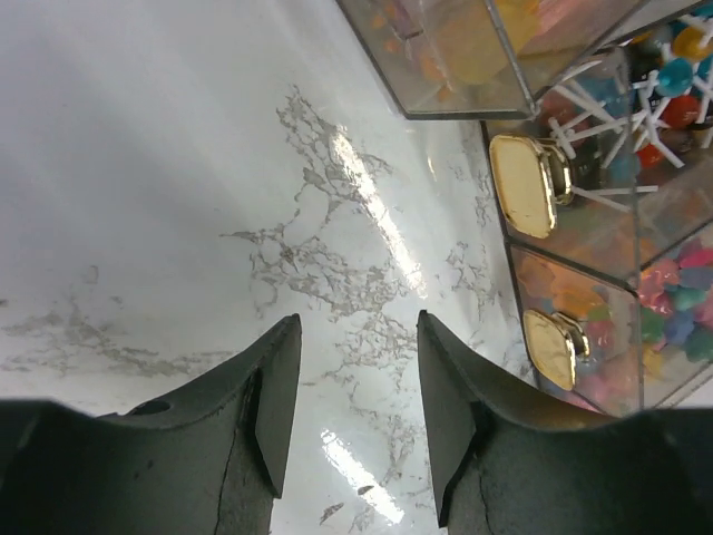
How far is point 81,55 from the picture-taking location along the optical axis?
0.401 feet

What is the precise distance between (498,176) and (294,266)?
0.08 metres

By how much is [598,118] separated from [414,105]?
85mm

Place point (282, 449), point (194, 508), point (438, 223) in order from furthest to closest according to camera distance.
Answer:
point (438, 223) → point (282, 449) → point (194, 508)

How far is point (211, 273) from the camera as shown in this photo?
15.7 cm

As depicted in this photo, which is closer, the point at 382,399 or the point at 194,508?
the point at 194,508

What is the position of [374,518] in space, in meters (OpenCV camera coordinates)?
(0.006, 0.134, 0.234)

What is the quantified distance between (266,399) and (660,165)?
20.5 cm

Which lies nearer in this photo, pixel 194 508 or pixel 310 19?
pixel 194 508

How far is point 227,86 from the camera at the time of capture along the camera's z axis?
0.14 m

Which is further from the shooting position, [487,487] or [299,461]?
[299,461]

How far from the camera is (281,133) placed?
0.494 ft

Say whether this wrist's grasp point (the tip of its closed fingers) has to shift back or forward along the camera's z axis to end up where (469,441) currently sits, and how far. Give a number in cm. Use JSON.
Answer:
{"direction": "back", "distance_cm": 7.3}

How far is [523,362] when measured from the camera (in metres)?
0.24

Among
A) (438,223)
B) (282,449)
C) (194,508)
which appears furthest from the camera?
(438,223)

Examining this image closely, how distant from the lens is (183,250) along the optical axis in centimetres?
15.0

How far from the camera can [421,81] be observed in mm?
134

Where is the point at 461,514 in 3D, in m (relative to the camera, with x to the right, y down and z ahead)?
(0.019, 0.047, 0.083)

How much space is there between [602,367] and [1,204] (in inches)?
8.87

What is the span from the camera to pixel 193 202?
0.15 metres

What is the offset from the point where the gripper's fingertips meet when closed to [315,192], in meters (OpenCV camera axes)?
(-0.016, -0.047, 0.013)

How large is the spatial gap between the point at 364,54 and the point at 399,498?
21.8 centimetres

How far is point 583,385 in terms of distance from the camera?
8.08 inches

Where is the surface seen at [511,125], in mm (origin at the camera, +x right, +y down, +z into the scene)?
(56, -55, 165)

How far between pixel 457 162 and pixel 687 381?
0.24 metres

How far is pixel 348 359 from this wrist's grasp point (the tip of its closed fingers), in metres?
0.05

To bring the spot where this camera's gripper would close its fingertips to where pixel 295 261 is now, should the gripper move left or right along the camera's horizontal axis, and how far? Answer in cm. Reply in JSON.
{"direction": "left", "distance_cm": 2.4}
